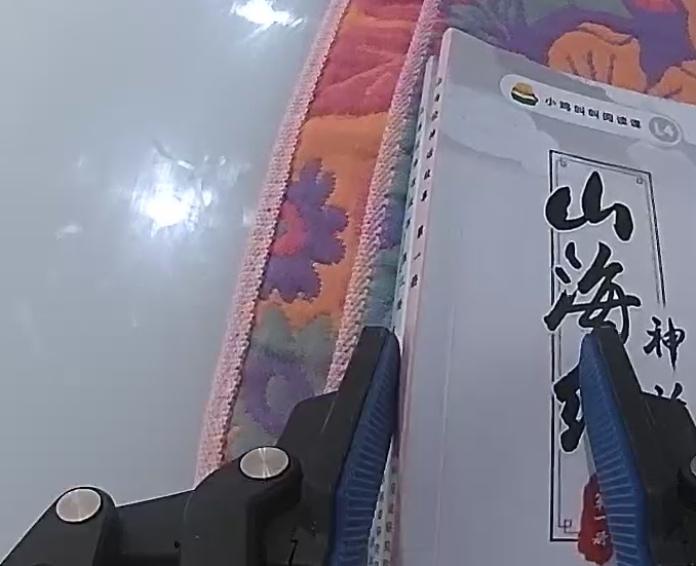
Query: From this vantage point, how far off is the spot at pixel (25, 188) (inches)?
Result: 7.1 in
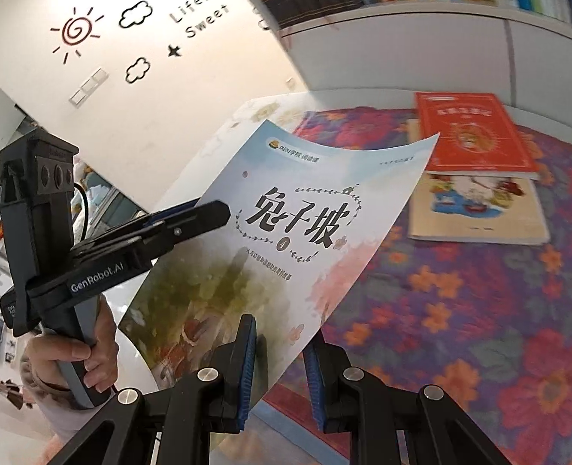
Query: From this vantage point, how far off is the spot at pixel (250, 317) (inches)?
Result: 4.4 in
